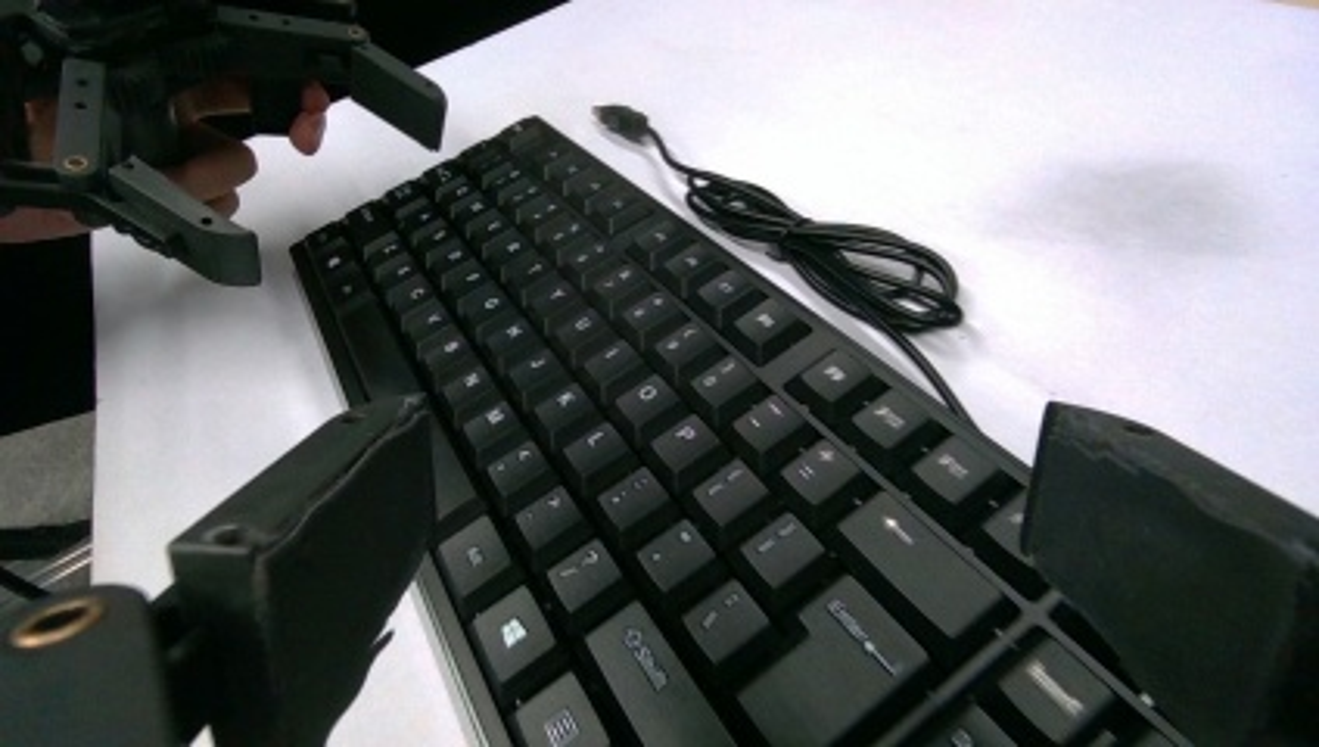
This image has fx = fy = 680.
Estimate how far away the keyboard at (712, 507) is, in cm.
16.2
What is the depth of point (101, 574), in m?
0.212
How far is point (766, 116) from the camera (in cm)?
31.4
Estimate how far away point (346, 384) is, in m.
0.226
